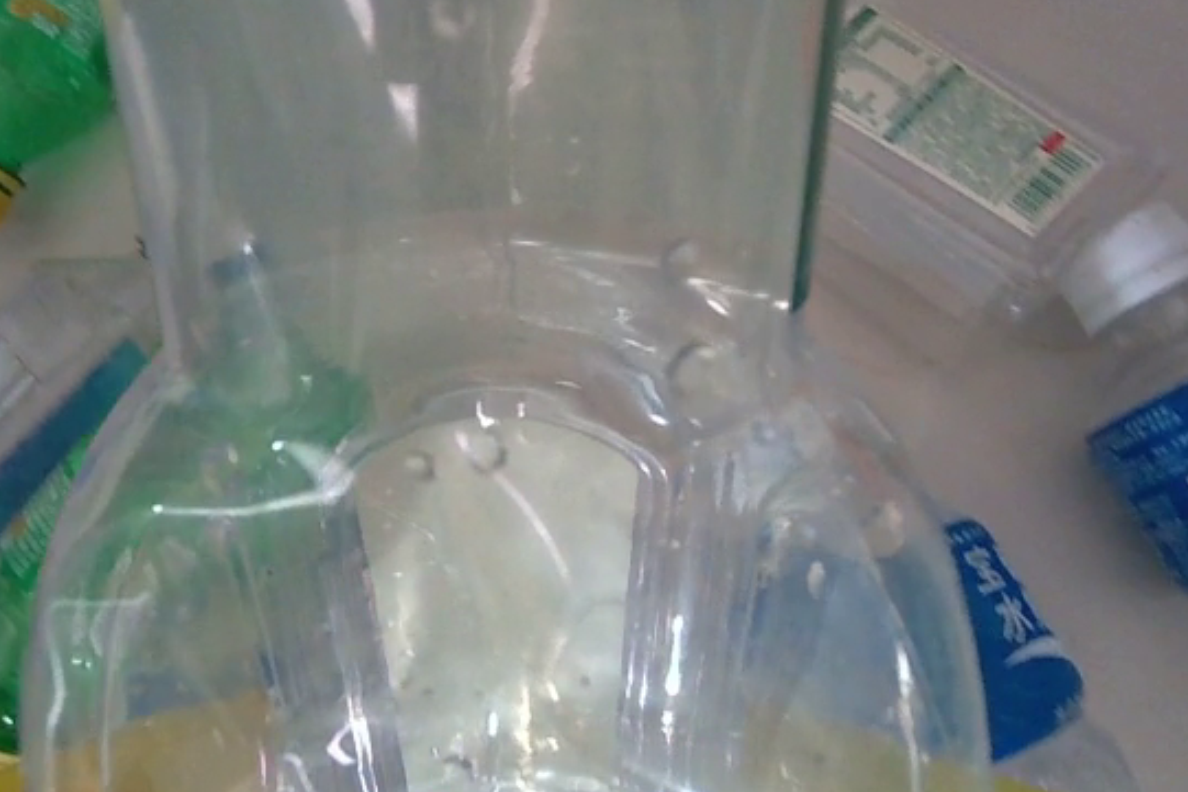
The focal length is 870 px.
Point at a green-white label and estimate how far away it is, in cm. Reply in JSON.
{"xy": [905, 93], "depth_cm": 21.2}
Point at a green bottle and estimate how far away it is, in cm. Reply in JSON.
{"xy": [16, 27], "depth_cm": 28.6}
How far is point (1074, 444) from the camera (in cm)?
23.9
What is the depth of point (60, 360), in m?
0.25
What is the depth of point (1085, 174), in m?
0.20
